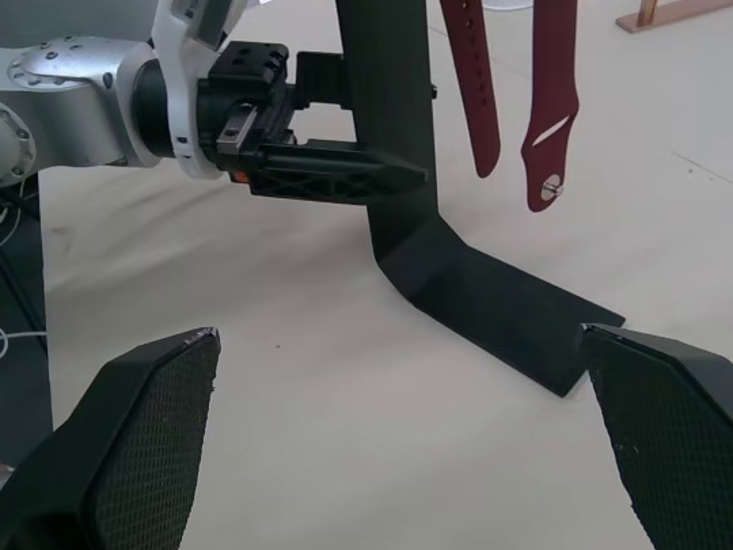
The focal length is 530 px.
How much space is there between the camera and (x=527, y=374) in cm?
23.7

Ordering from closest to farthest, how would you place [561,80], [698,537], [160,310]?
[698,537] < [561,80] < [160,310]

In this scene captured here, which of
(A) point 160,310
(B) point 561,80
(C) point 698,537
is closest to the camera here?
(C) point 698,537

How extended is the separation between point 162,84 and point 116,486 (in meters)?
0.23

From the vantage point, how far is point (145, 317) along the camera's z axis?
29.8cm

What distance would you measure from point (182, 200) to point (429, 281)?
0.19 meters

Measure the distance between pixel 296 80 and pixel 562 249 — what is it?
16.3cm

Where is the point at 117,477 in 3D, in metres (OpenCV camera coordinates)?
(-0.028, 0.023, 0.059)

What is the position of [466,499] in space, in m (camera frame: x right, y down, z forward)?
(0.037, 0.084, 0.201)

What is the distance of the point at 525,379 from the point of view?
0.24 metres

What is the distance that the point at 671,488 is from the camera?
76mm

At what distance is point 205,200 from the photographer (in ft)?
1.22

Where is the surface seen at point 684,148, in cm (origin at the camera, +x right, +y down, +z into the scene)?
(19.2, -7.6, 33.5)

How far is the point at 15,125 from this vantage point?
0.797 feet

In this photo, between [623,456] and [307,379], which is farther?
[307,379]

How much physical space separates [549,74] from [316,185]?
10.4cm

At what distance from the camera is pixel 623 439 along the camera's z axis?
0.09 metres

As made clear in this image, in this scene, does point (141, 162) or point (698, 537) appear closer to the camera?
point (698, 537)

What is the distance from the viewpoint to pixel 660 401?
3.09 inches

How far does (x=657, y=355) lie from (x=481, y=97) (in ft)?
0.61

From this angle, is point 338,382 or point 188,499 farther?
point 338,382

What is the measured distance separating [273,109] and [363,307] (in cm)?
10.7

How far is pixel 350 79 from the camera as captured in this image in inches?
9.31
